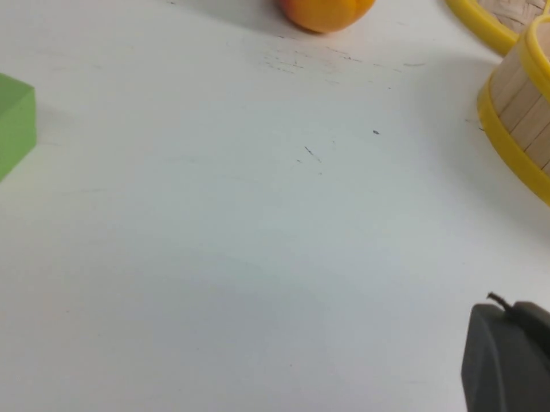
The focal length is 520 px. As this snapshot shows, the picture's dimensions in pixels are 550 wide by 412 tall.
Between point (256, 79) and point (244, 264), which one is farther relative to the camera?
point (256, 79)

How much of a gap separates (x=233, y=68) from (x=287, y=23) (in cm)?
9.1

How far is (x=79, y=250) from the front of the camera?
212mm

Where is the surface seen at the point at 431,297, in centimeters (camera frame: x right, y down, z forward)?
(7.8, 4.6, 25.5)

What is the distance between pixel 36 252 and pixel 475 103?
0.346 metres

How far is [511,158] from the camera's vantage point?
36.3 centimetres

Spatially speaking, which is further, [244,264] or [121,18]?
[121,18]

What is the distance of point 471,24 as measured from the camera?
516mm

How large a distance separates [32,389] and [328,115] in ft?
0.759

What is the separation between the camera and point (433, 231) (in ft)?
0.953

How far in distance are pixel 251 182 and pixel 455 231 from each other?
123 millimetres

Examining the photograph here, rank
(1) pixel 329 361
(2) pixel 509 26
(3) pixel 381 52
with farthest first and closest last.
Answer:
(2) pixel 509 26 > (3) pixel 381 52 > (1) pixel 329 361

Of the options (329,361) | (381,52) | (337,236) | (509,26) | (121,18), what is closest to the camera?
(329,361)

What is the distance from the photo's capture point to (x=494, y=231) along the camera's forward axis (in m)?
0.309

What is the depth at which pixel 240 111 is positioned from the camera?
308mm

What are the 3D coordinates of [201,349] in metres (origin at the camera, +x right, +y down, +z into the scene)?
(-0.028, 0.055, 0.199)

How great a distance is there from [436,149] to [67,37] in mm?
239

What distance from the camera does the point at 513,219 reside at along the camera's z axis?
324 millimetres

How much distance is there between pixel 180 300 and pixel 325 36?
272 mm

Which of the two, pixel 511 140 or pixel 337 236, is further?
pixel 511 140

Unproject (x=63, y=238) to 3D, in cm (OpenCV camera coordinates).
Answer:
(-8.5, 1.3, 21.4)

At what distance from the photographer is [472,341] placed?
0.110 meters

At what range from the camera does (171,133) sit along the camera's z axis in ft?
0.906
